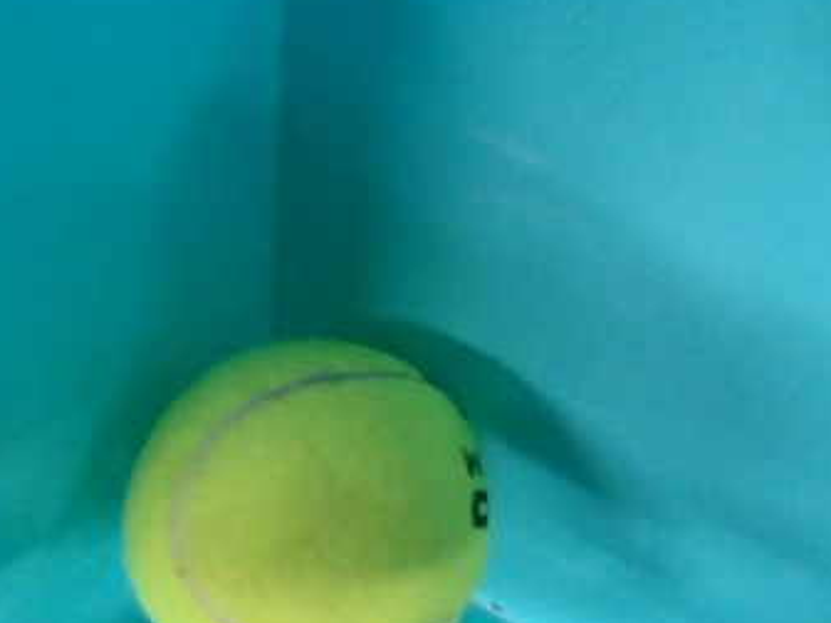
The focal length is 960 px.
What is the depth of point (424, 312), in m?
0.18
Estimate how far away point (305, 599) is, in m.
0.15
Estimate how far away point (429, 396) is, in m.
0.17
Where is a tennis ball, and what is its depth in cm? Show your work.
Pixel: (305, 522)
Endpoints: (124, 522), (488, 522)
Apparent span = 488 - 124 = 364 px
Real span ≈ 6.3 cm
Distance from the camera = focal length · real span / apparent span = 960 · 6.3 / 364 = 16.6 cm
